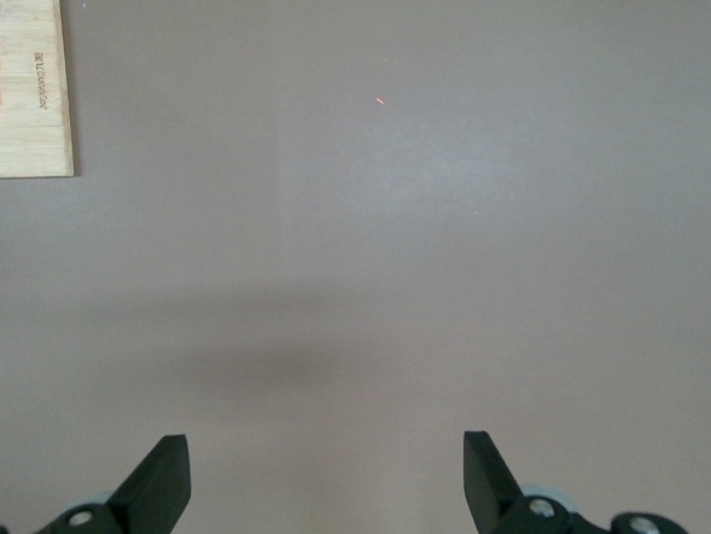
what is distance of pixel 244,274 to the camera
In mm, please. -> About 640 millimeters.
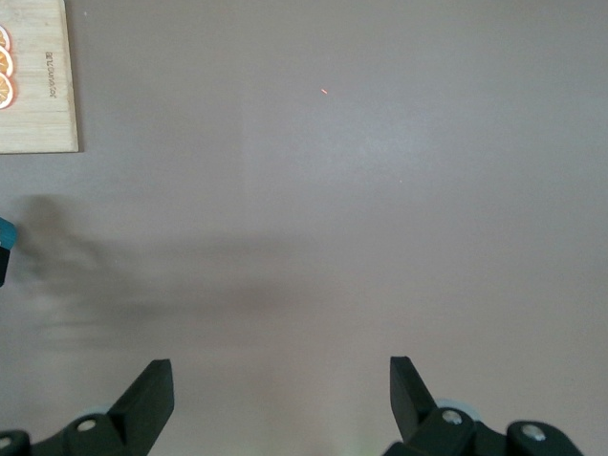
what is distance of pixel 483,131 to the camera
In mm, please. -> About 611 millimeters.
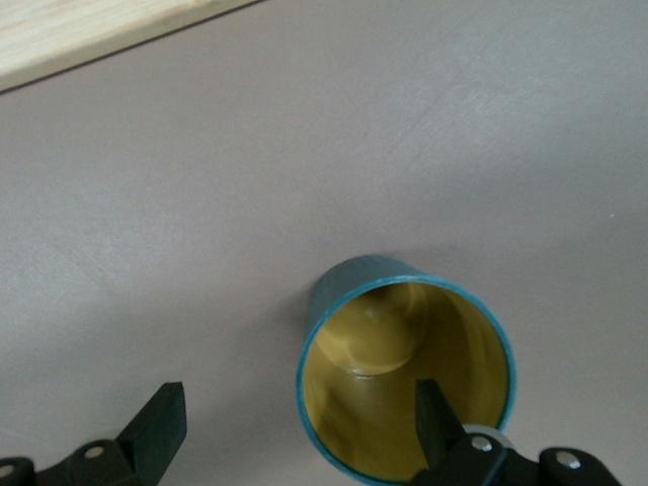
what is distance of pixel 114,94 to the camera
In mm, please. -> About 223 millimeters.
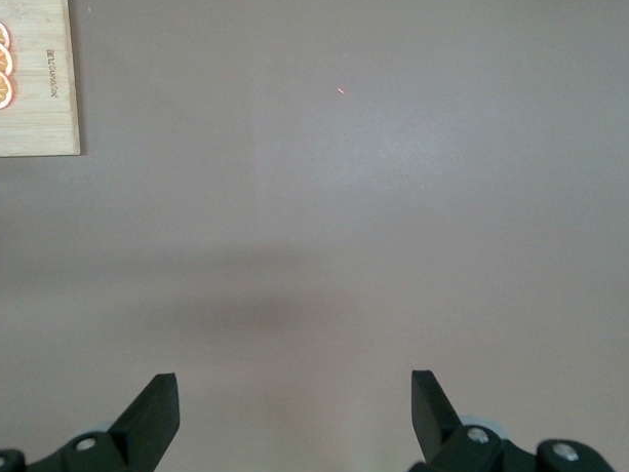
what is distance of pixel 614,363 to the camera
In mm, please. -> About 656 millimeters.
